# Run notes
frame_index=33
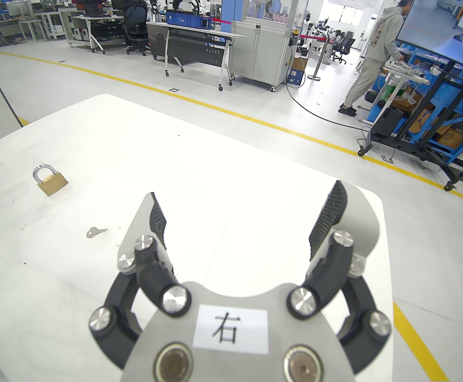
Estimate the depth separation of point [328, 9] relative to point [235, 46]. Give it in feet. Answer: 6.2
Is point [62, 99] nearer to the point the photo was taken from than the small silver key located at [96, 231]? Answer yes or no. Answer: No.
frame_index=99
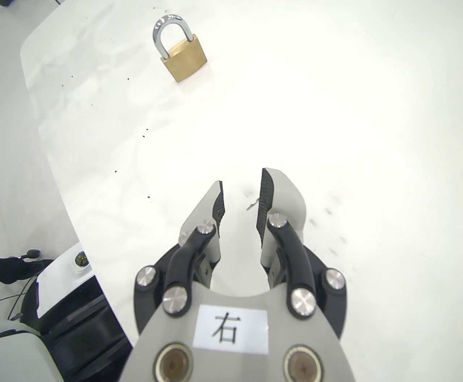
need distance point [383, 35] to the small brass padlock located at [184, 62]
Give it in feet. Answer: 0.7
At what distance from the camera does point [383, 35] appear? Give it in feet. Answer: 0.5
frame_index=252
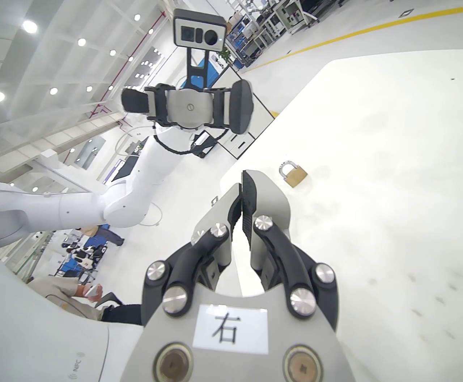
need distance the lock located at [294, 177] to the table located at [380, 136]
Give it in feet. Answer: 0.5
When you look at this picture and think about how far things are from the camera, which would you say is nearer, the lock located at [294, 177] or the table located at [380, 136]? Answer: table
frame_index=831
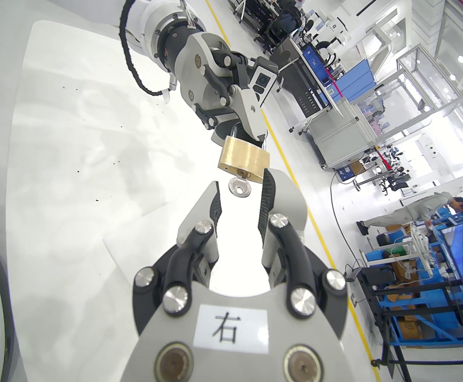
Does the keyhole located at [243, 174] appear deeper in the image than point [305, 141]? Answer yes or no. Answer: No.
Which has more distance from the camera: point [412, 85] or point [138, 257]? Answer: point [412, 85]
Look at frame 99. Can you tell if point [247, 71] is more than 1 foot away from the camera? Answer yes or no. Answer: No.
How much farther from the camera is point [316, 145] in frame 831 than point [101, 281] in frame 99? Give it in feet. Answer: 10.3
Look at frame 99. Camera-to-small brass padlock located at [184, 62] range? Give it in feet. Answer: 0.6
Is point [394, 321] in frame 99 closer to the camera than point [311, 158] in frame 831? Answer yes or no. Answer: Yes.
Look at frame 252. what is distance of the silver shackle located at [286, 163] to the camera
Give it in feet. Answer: 1.2
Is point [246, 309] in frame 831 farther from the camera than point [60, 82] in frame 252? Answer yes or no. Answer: No.
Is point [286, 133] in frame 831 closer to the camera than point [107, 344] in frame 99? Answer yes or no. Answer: No.
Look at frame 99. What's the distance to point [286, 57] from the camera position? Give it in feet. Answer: 0.6
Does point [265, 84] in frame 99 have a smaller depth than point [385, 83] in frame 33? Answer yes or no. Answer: Yes.
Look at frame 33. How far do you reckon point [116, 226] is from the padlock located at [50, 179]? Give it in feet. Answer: 0.6
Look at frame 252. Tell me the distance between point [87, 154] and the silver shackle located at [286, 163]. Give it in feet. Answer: 21.7
